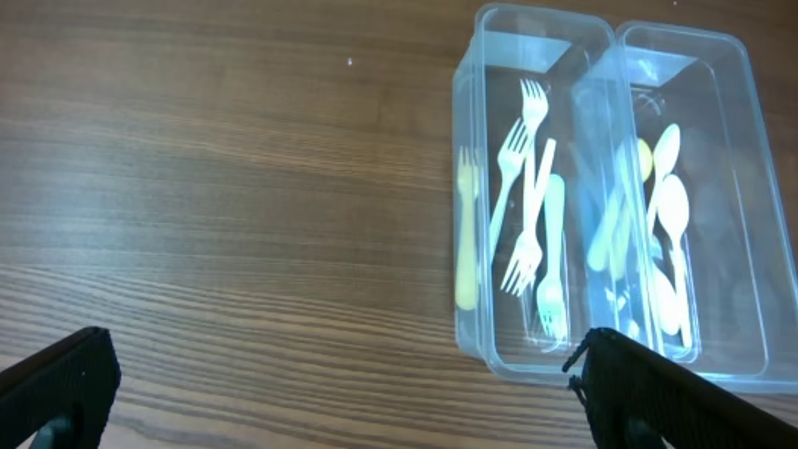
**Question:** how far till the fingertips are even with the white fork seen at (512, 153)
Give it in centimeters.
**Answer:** 39.5

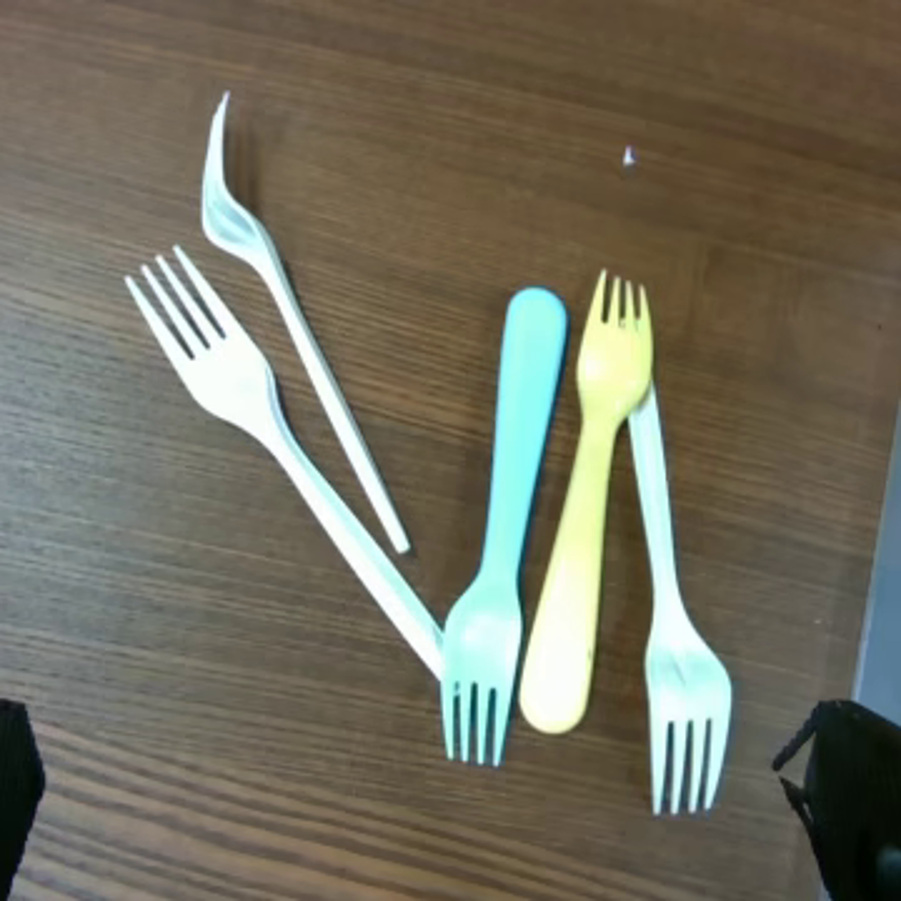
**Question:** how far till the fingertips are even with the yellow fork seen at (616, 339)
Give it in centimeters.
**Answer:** 20.1

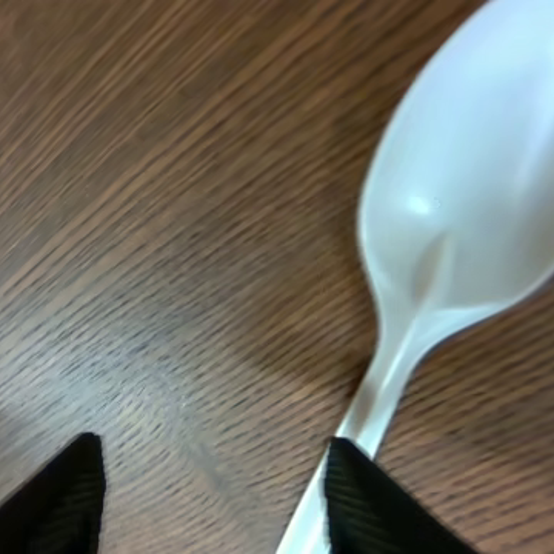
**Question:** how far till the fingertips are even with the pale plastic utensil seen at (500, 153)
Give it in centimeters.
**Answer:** 2.4

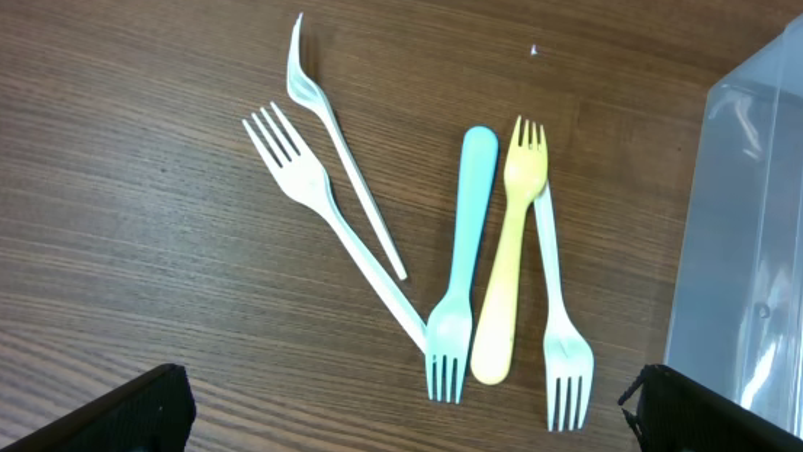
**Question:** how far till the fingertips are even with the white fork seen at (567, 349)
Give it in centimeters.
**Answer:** 13.4

